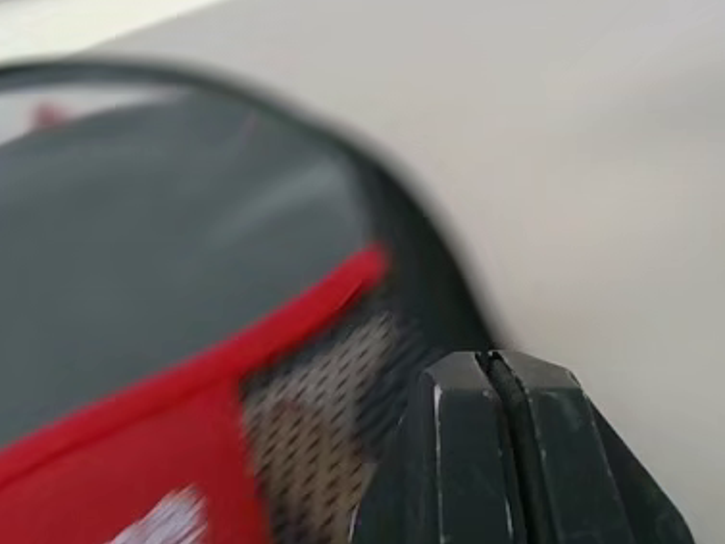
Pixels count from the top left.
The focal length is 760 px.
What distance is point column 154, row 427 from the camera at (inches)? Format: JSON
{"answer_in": 5.7}

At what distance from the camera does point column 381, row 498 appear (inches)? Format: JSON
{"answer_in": 2.8}

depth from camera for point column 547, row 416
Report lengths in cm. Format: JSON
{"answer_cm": 7.1}

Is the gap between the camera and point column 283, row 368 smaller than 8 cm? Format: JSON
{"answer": false}

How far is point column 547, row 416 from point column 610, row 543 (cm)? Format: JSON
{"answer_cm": 1.5}

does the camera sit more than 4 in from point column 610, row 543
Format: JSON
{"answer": false}

